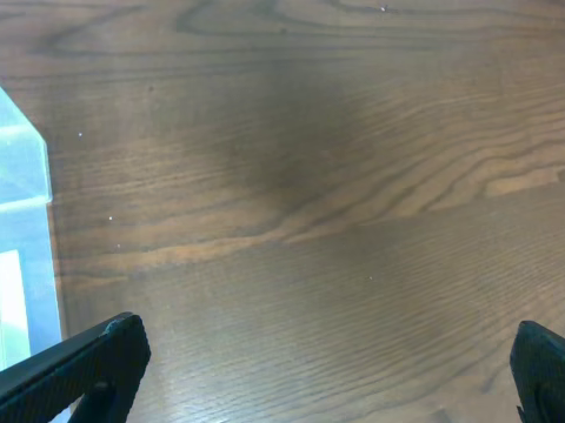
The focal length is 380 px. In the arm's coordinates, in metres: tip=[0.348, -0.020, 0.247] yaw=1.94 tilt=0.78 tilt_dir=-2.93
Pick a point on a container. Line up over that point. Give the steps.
Container: pixel (14, 259)
Spot straight below the gripper: (279, 345)
Offset right in the picture: about -0.221 m
Offset up in the picture: about 0.065 m
Picture right, in the arm's axes = (cos(yaw), sin(yaw)) = (cos(1.94), sin(1.94)) = (-0.361, 0.933)
Picture up, in the arm's axes = (-sin(yaw), cos(yaw)) = (-0.933, -0.361)
Move = offset right * picture right + offset up * picture up = -0.221 * (-0.361, 0.933) + 0.065 * (-0.933, -0.361) = (0.019, -0.230) m
New position = tip + move = (0.348, -0.020) + (0.019, -0.230) = (0.367, -0.250) m
Length of the move = sqrt(0.019^2 + (-0.230)^2) = 0.231 m
Already lined up (within 0.02 m)? 0.231 >= 0.02, so no
